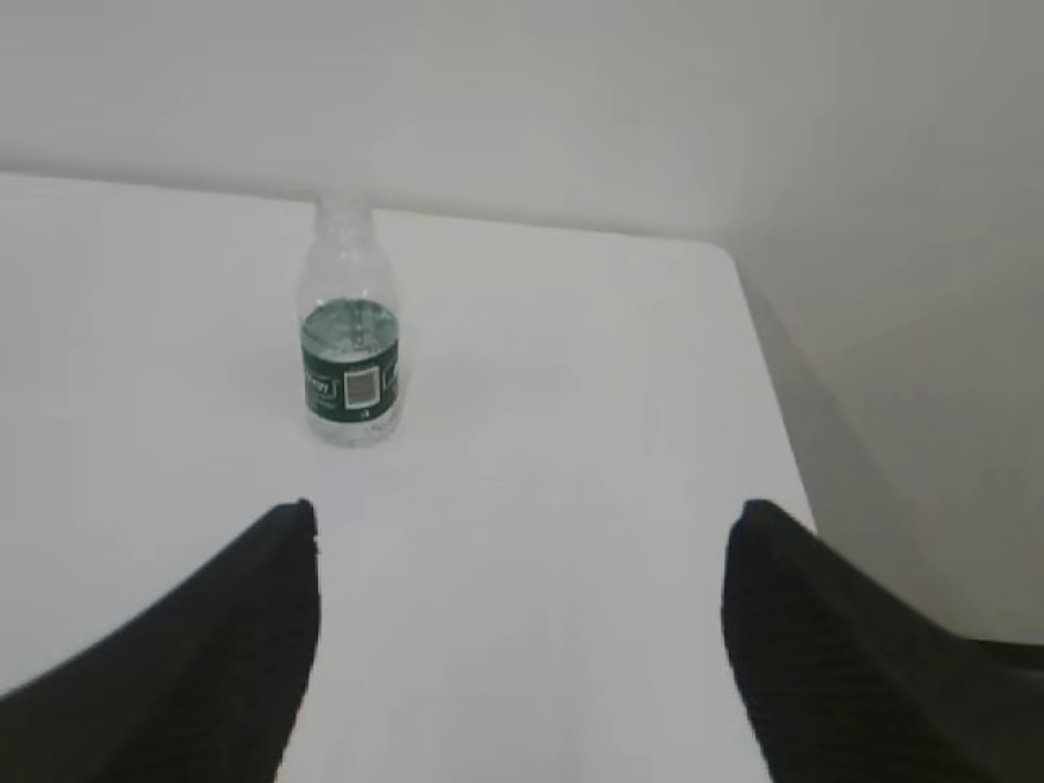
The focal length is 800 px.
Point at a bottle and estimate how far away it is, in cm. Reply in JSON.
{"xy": [346, 289], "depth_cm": 44.1}
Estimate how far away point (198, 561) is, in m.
0.437
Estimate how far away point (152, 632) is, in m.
0.081
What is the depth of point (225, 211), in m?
0.691
